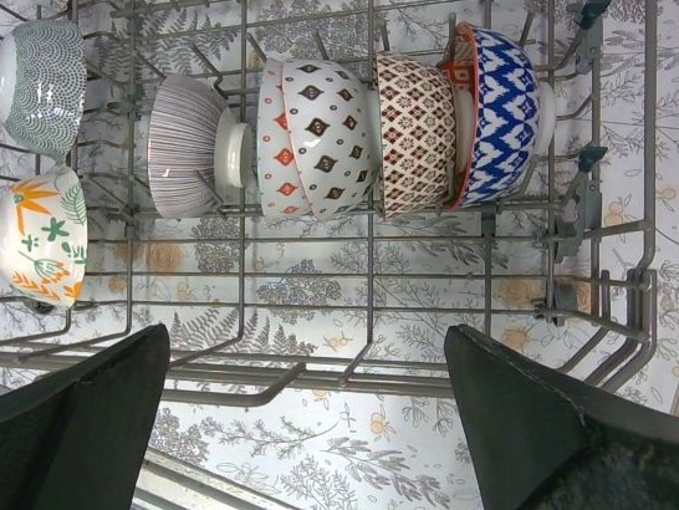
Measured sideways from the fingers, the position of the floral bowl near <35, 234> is 0.20 meters to the left.
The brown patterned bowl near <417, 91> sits 0.19 meters from the gripper's fingertips.
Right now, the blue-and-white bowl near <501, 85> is 0.19 meters from the gripper tips.
